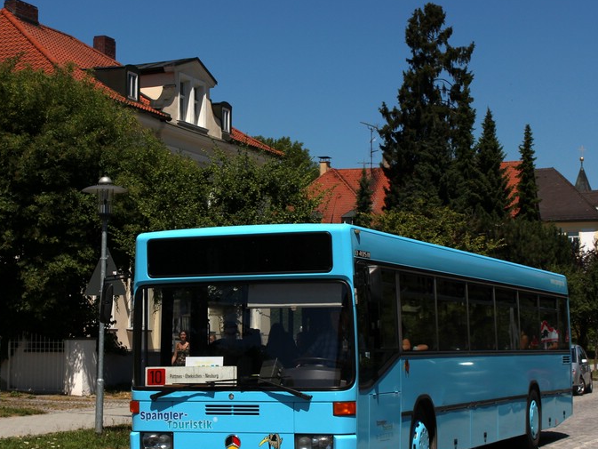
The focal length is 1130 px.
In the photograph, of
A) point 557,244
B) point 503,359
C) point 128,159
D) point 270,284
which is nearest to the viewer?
point 270,284

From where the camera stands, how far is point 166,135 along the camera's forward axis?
43480 millimetres

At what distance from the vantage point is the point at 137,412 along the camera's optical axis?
37.7 ft

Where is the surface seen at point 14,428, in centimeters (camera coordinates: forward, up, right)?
(1976, -360, -503)

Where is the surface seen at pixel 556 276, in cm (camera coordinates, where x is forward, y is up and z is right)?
(1966, -91, 446)

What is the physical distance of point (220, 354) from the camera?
1121cm

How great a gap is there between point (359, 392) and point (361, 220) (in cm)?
4186

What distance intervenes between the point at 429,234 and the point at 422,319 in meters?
30.0

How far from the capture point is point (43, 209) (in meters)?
29.1

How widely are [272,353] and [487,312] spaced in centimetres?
529

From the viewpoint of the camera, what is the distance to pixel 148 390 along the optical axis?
451 inches

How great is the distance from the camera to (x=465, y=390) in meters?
14.3

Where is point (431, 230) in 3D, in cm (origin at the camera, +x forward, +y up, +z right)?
(4386, -24, 513)

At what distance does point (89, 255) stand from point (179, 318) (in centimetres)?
1858

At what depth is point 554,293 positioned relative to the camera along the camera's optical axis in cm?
1930

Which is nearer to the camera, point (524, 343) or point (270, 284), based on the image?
point (270, 284)

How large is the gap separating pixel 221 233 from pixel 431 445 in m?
3.75

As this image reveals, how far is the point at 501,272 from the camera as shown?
1630cm

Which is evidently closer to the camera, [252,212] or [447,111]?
[252,212]

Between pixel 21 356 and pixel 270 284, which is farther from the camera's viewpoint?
pixel 21 356

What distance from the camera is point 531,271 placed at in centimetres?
1803

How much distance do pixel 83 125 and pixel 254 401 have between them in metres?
20.0

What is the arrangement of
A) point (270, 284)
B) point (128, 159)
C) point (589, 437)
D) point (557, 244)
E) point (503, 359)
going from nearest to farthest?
point (270, 284)
point (503, 359)
point (589, 437)
point (128, 159)
point (557, 244)
